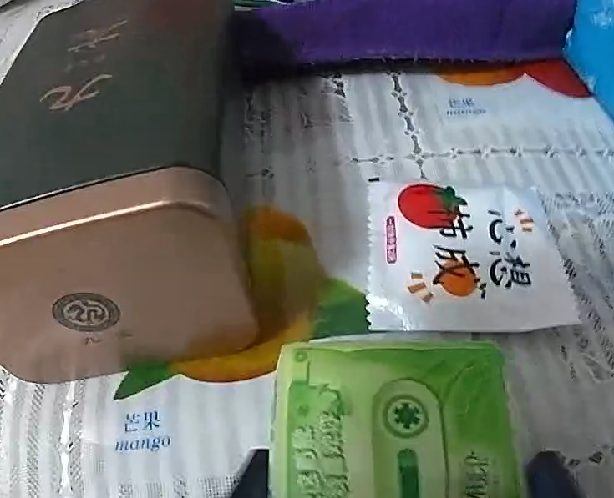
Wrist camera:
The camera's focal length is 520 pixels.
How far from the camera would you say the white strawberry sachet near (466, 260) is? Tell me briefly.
About 5.8 inches.
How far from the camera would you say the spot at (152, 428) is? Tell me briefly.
About 5.2 inches.
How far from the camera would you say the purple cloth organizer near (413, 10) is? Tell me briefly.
About 7.6 inches.
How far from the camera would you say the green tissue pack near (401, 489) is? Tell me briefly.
About 3.7 inches.
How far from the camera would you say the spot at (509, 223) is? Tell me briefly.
About 6.3 inches.
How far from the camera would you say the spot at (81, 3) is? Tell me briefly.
About 6.5 inches.
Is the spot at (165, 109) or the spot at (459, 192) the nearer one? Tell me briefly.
the spot at (165, 109)
